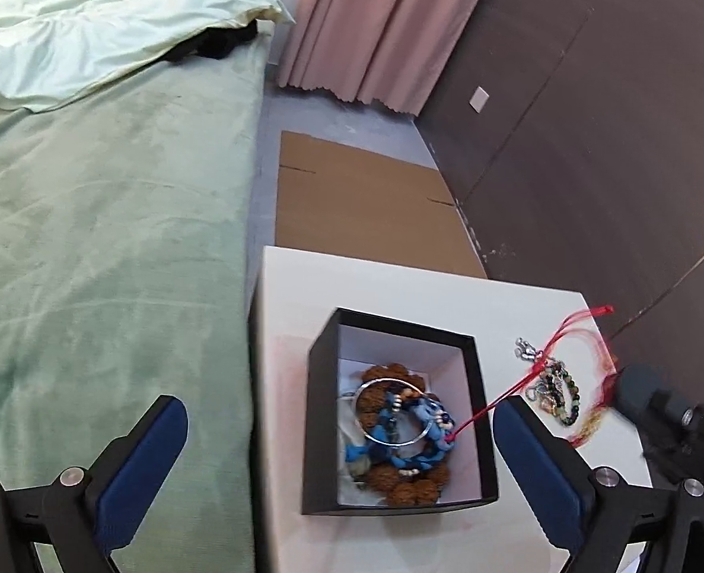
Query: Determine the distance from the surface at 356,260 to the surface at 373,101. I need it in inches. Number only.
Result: 66.1
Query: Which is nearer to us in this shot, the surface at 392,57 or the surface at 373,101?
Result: surface at 392,57
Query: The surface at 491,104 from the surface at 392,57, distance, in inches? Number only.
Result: 20.0
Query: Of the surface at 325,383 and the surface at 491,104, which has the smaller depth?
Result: surface at 325,383
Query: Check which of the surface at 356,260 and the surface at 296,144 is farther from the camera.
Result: surface at 296,144
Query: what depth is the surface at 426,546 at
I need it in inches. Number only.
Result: 7.8
